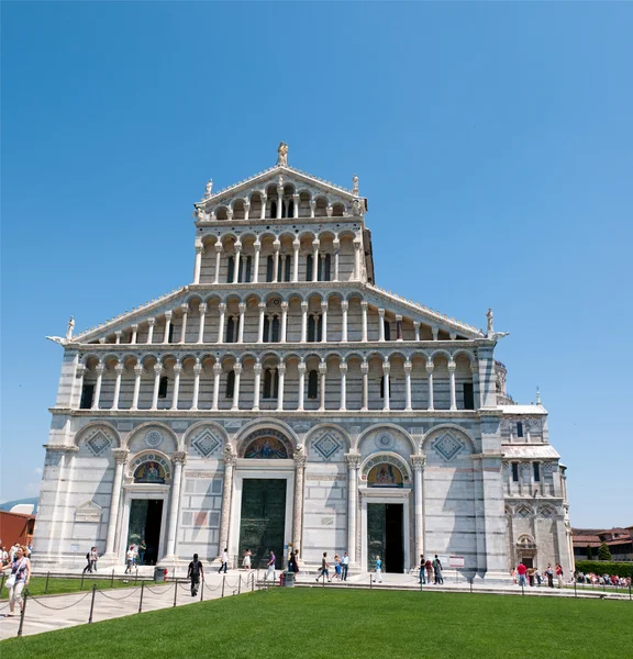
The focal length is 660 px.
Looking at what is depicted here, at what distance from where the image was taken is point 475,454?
32.5m

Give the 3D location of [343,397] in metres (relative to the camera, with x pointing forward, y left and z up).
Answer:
(34.28, -1.40, -3.52)

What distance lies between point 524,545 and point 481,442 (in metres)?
27.5

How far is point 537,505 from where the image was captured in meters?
55.9

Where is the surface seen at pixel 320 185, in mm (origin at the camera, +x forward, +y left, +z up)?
(38531, -225, 8456)

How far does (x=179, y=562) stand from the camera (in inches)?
1278

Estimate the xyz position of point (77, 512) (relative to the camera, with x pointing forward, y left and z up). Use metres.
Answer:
(34.22, 12.42, -9.51)

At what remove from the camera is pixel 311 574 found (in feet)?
103

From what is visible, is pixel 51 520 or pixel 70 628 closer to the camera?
pixel 70 628

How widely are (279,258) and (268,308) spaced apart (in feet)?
10.4

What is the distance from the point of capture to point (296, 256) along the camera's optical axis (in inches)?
1464

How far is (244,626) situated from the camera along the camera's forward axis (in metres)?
15.1

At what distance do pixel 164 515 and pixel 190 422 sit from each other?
489cm

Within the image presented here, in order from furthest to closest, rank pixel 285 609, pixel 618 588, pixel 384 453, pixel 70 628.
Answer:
pixel 618 588 > pixel 384 453 > pixel 285 609 > pixel 70 628

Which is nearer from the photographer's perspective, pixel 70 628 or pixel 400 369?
pixel 70 628

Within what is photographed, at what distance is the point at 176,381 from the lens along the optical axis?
116 ft

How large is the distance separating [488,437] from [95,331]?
72.3ft

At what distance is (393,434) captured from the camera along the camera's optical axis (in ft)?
110

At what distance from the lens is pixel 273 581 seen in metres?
28.7

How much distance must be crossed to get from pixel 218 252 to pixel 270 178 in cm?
555

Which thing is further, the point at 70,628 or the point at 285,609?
the point at 285,609

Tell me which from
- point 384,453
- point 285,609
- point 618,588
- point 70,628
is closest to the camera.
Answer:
point 70,628

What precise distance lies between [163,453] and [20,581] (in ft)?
60.9
